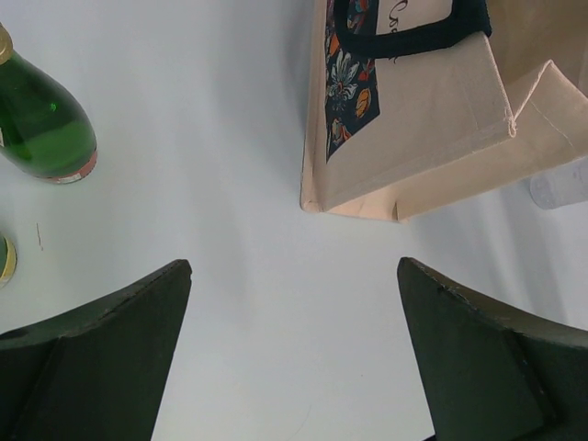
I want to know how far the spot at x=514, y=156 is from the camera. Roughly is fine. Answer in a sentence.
That's 27 centimetres.
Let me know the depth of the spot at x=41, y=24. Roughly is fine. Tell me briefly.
35 centimetres, roughly.
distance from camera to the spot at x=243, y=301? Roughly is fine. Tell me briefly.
Estimated at 38 centimetres.
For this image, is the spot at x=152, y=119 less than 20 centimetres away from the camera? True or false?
False.
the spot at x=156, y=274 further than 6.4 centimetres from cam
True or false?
True.
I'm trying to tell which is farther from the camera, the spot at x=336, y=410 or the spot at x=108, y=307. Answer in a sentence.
The spot at x=336, y=410 is more distant.
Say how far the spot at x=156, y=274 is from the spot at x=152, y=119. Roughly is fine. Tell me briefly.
Approximately 30 centimetres.
